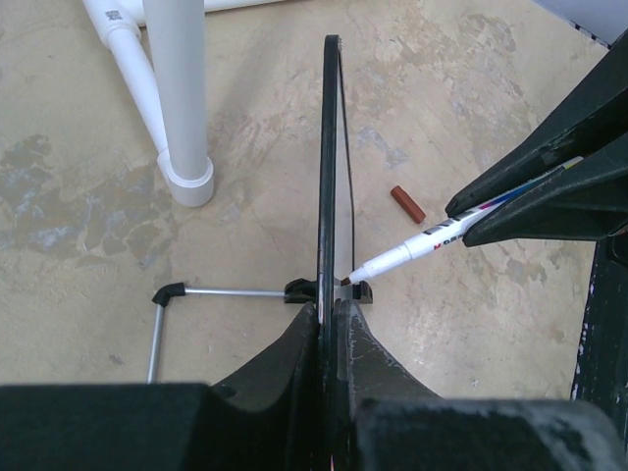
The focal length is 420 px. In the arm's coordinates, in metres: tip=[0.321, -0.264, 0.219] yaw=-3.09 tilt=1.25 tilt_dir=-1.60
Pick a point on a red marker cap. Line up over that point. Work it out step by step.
Red marker cap: at (407, 205)
Where the gripper would land: (282, 367)
Gap right in the image ≈ 0.108 m
Gap up in the image ≈ 0.151 m
Image right, in the arm's axes = (cos(yaw), sin(yaw)) = (cos(-3.09), sin(-3.09)) = (-0.999, -0.052)
Image up, in the arm's axes = (-sin(yaw), cos(yaw)) = (0.052, -0.999)
Move = gap right × image right + gap up × image up = 0.108 × (-0.999, -0.052) + 0.151 × (0.052, -0.999) = (-0.100, -0.156) m
Target = tip + move = (0.321, -0.264) + (-0.100, -0.156) = (0.221, -0.420) m
Distance to move = √((-0.100)² + (-0.156)²) = 0.185 m
Lined up before moving (within 0.02 m)? 0.185 ≥ 0.02, so no
